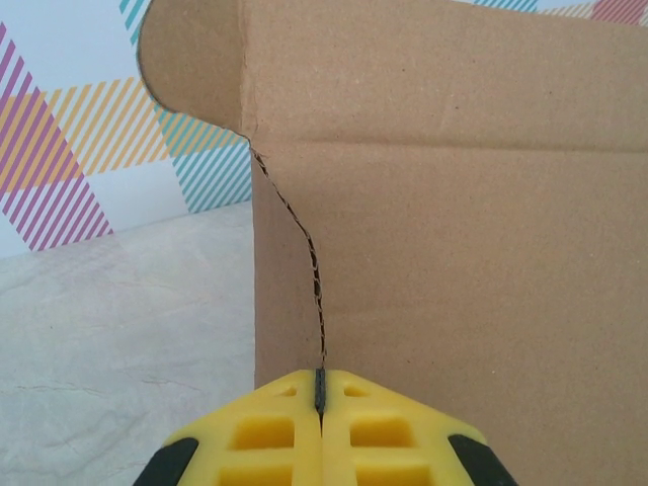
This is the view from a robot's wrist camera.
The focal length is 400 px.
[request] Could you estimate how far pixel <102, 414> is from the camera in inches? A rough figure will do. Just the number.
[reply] 12
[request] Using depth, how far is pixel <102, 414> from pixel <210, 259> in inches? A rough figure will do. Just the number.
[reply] 7
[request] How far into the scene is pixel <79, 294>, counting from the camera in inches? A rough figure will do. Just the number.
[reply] 15
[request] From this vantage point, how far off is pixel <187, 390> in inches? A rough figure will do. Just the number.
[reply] 12
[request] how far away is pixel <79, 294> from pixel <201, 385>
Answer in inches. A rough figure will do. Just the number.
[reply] 7
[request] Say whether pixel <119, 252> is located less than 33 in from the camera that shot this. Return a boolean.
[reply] True
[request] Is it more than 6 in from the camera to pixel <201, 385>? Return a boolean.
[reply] True
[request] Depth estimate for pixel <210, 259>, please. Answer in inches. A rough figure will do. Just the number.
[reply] 16
